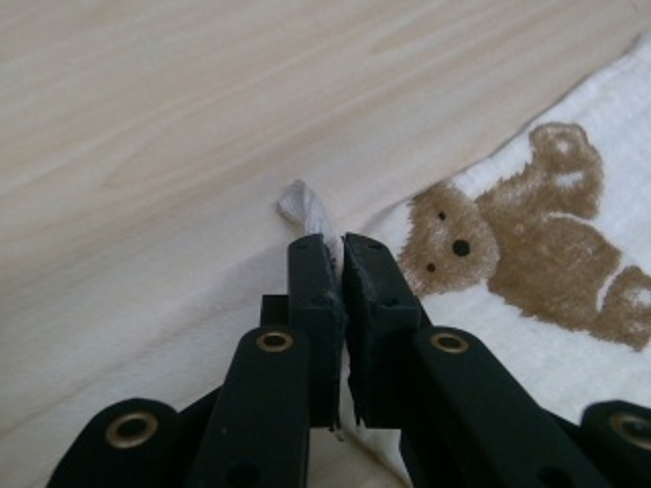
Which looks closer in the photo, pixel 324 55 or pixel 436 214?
pixel 436 214

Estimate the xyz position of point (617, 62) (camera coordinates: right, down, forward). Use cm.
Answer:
(10.4, -6.5, 16.5)

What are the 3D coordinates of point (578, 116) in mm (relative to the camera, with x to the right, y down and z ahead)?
(84, -42, 152)

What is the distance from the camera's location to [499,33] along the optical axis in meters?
0.166

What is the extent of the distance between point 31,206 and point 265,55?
0.089m

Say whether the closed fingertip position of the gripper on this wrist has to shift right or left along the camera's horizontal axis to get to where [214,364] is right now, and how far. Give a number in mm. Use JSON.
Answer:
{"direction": "left", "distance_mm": 29}

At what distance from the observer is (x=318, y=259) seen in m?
0.091

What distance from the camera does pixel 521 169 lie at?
5.55 inches

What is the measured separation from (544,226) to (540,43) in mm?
77

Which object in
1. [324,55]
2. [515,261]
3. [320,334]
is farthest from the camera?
[324,55]

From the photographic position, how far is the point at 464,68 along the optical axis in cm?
15.7

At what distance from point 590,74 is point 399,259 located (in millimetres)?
104

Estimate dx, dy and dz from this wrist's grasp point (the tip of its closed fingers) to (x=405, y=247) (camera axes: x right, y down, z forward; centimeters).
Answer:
(2.1, -0.7, 1.2)

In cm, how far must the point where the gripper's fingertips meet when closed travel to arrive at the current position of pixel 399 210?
3.1

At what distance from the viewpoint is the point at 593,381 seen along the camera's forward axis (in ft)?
0.377

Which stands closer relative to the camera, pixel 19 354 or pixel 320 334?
pixel 320 334

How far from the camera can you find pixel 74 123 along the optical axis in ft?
0.438

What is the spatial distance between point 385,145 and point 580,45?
8.9 cm

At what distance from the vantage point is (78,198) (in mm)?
123

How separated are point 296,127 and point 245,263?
0.160ft

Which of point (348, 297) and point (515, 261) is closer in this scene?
point (348, 297)

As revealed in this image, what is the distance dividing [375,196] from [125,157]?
0.076m

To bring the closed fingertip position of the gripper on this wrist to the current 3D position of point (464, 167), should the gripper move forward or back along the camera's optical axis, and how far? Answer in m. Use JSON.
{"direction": "forward", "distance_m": 0.025}

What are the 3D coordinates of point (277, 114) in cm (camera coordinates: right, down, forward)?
(-1.6, -4.2, 14.2)

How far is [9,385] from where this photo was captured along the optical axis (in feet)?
0.332

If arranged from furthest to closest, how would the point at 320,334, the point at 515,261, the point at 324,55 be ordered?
the point at 324,55 > the point at 515,261 > the point at 320,334

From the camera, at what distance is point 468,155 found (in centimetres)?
14.1
